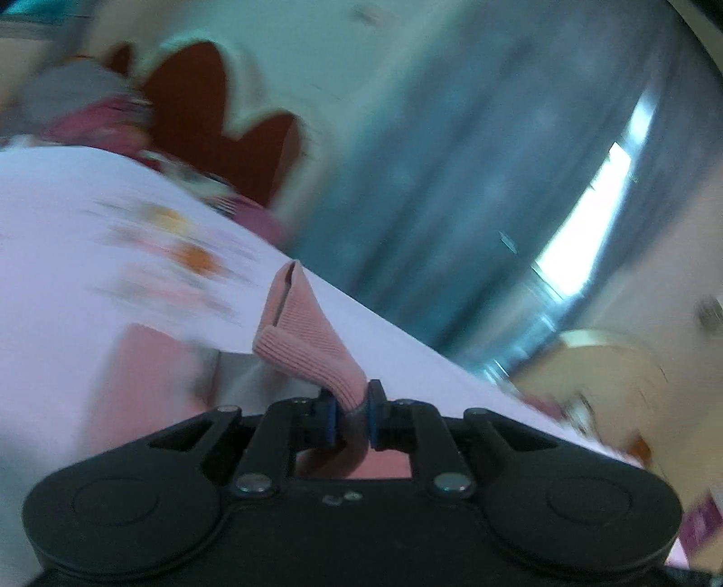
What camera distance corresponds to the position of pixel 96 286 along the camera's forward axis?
23.9cm

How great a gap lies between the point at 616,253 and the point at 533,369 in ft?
2.301

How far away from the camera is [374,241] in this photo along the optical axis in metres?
1.297

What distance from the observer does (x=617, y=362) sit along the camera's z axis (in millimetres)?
1395

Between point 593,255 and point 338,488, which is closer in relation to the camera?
point 338,488

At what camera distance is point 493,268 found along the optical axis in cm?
128.0

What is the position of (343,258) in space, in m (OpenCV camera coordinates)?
(-0.040, -0.193, 1.341)

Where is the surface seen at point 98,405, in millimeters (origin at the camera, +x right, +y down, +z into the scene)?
(-170, 66, 168)

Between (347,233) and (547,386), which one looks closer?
(347,233)

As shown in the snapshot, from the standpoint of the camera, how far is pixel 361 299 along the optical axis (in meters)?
1.414

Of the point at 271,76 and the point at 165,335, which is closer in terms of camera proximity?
the point at 165,335

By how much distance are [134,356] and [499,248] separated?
1.307 m

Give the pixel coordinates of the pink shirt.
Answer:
(307, 343)

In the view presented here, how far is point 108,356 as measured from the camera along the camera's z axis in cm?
20.2

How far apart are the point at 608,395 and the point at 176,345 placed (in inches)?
82.15

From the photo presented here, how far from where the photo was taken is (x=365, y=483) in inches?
2.37

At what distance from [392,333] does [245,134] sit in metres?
1.116

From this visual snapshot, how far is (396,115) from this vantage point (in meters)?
1.097
